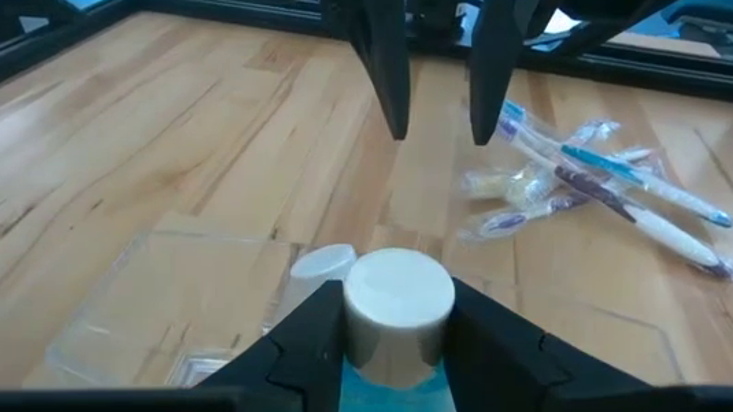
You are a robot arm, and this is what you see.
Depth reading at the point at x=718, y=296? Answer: 10.4 inches
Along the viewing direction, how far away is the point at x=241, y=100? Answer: 15.5 inches
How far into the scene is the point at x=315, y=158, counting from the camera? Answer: 13.3 inches
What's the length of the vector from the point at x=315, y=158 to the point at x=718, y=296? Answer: 10.7 inches
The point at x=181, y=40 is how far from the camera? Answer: 19.2 inches
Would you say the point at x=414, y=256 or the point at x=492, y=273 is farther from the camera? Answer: The point at x=492, y=273
